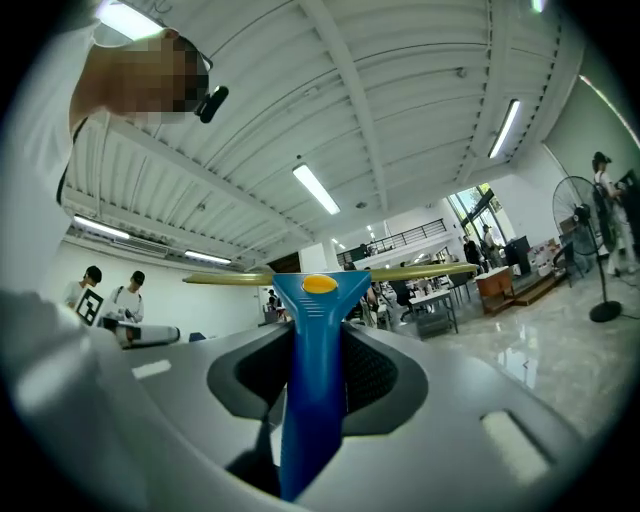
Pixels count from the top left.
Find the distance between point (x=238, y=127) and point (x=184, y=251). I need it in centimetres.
About 346.9 cm.
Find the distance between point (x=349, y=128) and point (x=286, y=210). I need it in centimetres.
About 180.0 cm.
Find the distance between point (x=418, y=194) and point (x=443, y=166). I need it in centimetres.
About 88.3 cm.
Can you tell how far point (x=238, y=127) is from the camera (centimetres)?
About 119.5 cm.
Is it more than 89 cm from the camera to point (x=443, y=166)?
Yes.
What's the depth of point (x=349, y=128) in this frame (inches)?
About 57.9 in.
